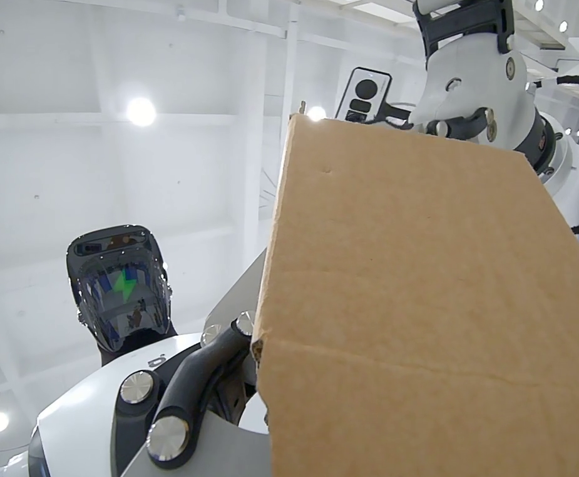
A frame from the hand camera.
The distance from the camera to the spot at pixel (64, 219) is 3.05 m.
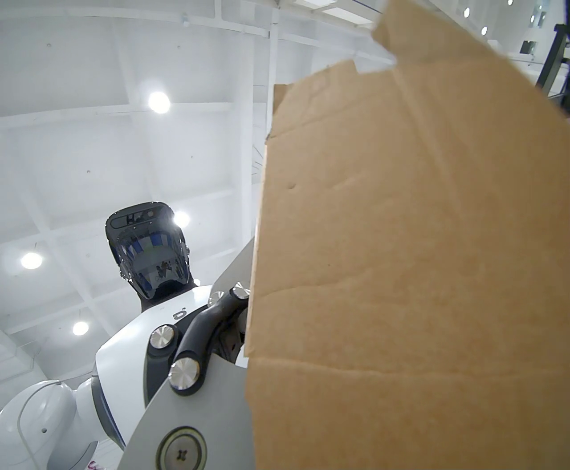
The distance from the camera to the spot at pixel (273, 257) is 0.07 m.
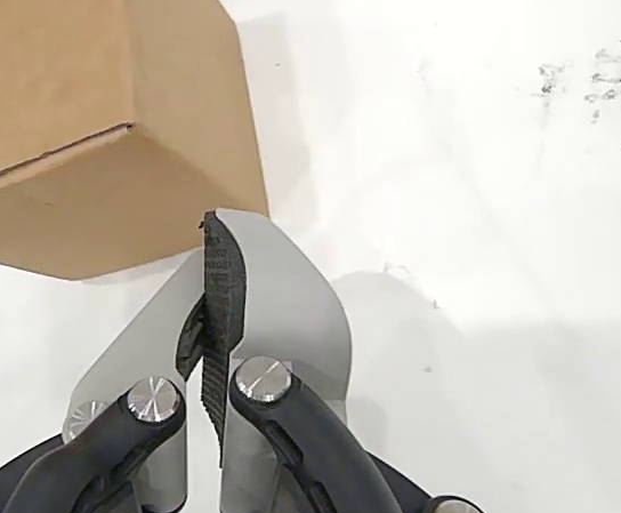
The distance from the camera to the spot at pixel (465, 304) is 0.16 m.
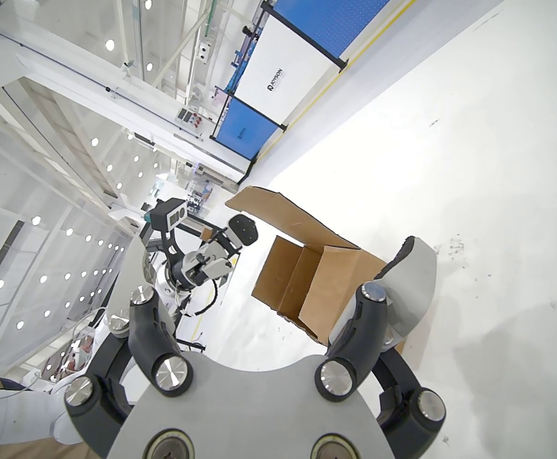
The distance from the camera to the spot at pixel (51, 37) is 2.32 m.
